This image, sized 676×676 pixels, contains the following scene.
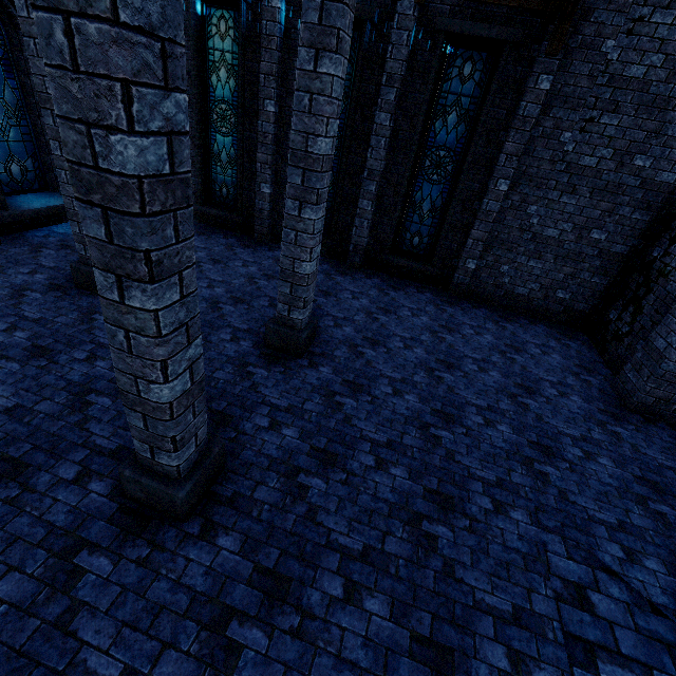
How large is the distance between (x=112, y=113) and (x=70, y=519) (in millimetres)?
3562

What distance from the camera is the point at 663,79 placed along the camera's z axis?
6391 millimetres

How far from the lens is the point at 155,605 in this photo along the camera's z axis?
281 cm

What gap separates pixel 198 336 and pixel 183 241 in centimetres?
80

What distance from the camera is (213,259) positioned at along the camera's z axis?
8773mm

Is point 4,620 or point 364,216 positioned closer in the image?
point 4,620

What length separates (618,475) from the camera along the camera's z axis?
491 cm

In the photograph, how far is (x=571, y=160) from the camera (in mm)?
7352

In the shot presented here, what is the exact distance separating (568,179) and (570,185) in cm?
15

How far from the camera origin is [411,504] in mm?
3971

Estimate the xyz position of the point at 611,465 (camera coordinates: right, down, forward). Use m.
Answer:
(4.09, 1.90, 5.06)

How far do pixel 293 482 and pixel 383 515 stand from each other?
1.10 metres

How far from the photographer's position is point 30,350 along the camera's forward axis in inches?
196

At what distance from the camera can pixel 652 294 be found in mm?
6992

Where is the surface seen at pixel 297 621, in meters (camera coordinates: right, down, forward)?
(-0.35, 2.42, 2.88)

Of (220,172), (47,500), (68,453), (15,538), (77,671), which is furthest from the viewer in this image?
(220,172)

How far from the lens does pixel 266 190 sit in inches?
375

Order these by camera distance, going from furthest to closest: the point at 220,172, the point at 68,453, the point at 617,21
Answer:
the point at 220,172
the point at 617,21
the point at 68,453

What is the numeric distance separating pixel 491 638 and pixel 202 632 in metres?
2.50

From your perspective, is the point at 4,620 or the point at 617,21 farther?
the point at 617,21

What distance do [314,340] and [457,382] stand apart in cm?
275

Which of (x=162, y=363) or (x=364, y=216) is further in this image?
(x=364, y=216)

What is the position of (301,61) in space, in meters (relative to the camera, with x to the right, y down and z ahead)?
(-0.42, -3.16, 3.87)
